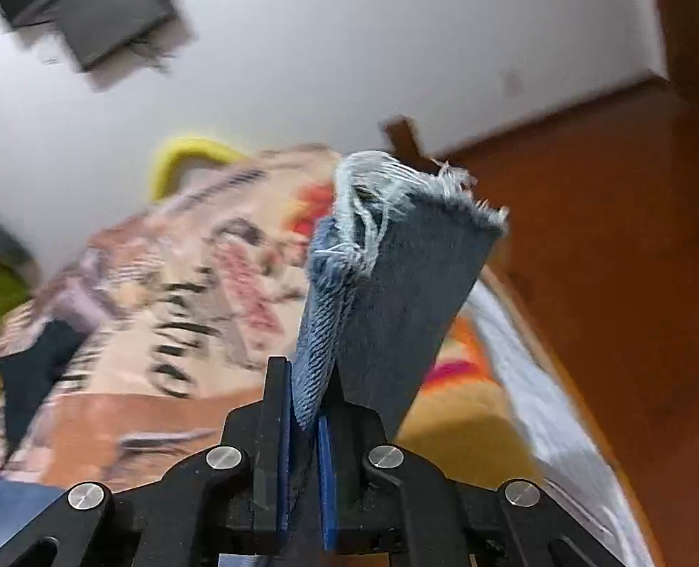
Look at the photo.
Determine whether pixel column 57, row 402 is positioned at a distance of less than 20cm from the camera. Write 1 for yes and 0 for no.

0

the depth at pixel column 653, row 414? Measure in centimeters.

67.8cm

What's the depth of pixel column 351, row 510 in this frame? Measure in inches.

2.9in

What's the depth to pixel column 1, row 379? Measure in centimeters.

60.9cm

